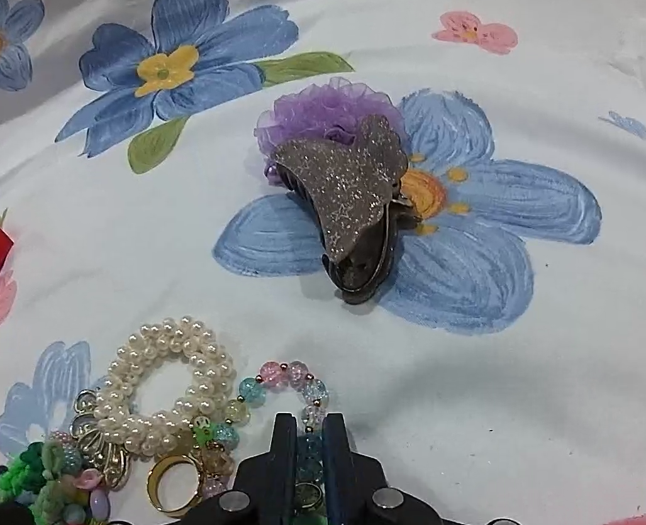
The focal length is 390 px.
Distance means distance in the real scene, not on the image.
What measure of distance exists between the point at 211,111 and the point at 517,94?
221 mm

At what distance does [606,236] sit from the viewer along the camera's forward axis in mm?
140

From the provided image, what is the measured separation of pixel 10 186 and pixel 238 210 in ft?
1.14

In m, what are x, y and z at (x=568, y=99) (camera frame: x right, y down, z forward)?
(0.183, -0.131, 0.231)

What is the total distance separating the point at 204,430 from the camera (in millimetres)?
121

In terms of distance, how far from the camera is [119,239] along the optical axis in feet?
0.69

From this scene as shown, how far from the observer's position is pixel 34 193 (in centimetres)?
29.8

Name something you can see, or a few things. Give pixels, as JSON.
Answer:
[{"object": "pastel bead bracelet", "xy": [290, 378]}]

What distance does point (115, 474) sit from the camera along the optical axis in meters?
0.12

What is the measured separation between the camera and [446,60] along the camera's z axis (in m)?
0.27

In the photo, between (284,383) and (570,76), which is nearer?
(284,383)

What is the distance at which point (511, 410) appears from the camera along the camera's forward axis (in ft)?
0.34

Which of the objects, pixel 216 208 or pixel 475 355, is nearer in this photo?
pixel 475 355

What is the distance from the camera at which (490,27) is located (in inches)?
11.78

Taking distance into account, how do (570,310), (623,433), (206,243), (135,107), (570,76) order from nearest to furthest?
1. (623,433)
2. (570,310)
3. (206,243)
4. (570,76)
5. (135,107)

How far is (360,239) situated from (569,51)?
12.79 inches

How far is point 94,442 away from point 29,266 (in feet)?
0.58

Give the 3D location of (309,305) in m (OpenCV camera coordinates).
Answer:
(-0.005, 0.016, 0.147)
